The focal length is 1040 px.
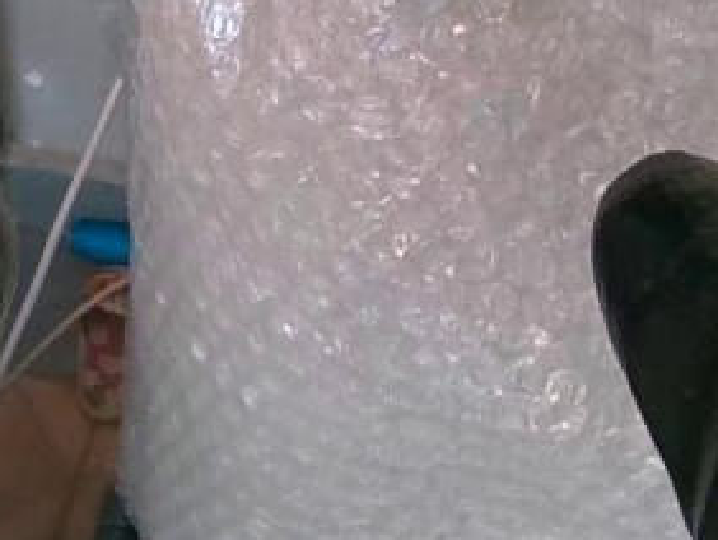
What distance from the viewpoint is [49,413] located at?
38.10 inches

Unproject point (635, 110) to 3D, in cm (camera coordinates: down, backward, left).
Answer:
(-3.2, -21.1, -5.5)

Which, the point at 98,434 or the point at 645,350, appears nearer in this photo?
the point at 645,350

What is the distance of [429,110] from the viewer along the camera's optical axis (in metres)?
0.218

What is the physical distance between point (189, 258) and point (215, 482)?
8.4 centimetres

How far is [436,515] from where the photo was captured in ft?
0.969

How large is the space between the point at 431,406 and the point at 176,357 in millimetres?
79

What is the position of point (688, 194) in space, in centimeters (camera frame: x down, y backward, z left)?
(-0.7, -9.5, -2.9)

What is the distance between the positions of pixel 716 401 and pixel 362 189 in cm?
15.4

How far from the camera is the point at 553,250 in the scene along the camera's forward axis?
233 millimetres

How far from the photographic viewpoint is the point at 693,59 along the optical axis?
0.203 m

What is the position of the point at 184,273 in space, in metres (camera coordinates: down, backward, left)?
(0.001, -0.277, 0.047)

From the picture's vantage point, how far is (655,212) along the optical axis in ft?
0.313

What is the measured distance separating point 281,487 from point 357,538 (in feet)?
0.087

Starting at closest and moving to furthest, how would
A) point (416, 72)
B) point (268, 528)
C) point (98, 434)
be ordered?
point (416, 72), point (268, 528), point (98, 434)

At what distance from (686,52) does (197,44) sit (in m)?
0.103

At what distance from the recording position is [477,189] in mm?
228

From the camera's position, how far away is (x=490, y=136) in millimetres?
219

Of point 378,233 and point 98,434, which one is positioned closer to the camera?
point 378,233

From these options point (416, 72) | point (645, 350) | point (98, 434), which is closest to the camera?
point (645, 350)

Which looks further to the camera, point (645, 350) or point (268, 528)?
point (268, 528)

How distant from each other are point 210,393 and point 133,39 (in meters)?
0.104

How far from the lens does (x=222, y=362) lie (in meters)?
0.285
